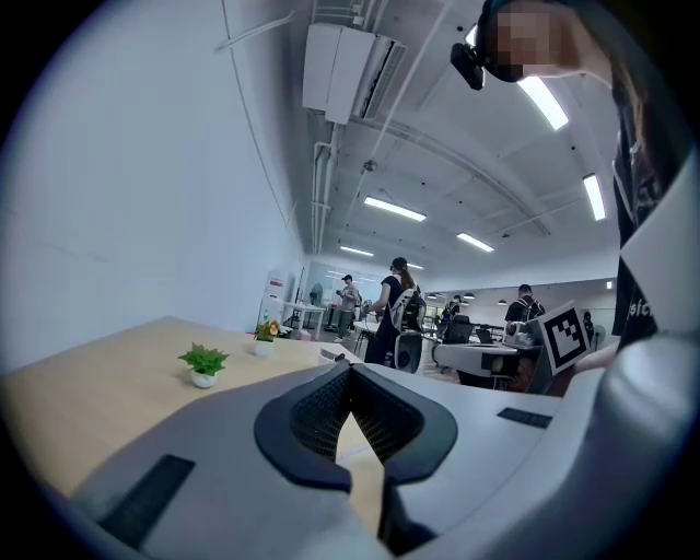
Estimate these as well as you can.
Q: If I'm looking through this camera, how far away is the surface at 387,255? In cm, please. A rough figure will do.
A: 576 centimeters
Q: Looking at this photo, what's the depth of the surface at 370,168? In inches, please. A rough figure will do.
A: 83 inches
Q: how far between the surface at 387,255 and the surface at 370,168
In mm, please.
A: 3848 millimeters
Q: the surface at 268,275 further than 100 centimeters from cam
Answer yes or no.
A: Yes
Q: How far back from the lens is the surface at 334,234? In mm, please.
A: 5615 millimeters
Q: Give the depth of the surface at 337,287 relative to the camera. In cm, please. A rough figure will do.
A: 505 centimeters
